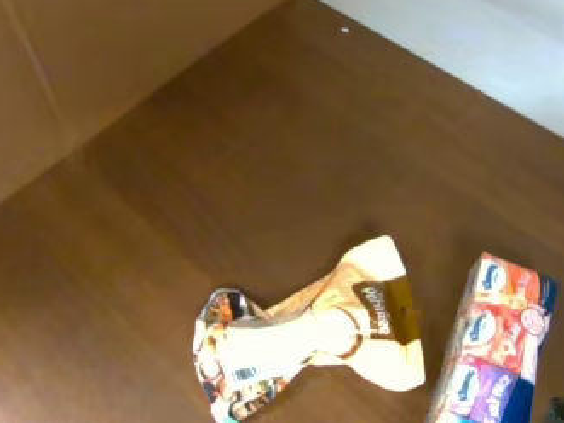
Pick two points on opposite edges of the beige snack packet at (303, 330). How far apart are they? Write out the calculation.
True span ≈ 21.5 cm
Edges: (194, 351), (413, 310)
Span in pixels = √((413 − 194)² + (351 − 310)²) = 223 px
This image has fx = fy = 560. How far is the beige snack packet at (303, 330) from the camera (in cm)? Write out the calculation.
Depth = focal length × true span / span in pixels = 560 × 21.5 / 223 = 54.0 cm
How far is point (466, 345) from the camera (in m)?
0.489
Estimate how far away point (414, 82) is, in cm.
72.5
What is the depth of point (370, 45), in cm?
76.4
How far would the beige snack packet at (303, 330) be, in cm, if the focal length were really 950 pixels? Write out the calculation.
Depth = focal length × true span / span in pixels = 950 × 21.5 / 223 = 91.6 cm
